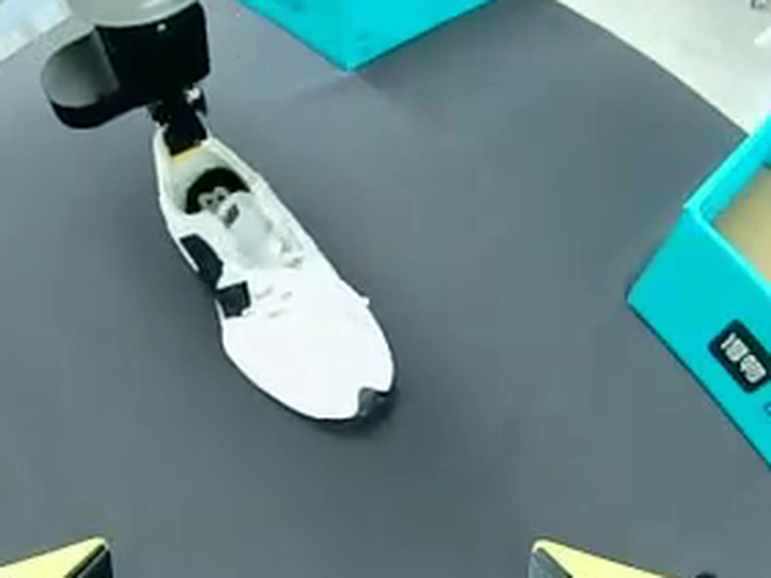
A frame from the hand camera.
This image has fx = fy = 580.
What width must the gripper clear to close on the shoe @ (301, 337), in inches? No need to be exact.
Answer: About 4 inches.
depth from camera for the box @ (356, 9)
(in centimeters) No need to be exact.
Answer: Maybe 55 centimeters.
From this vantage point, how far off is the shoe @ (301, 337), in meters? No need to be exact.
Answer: Around 0.45 meters.
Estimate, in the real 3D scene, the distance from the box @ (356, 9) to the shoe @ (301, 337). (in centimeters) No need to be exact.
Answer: I'd say 37 centimeters.
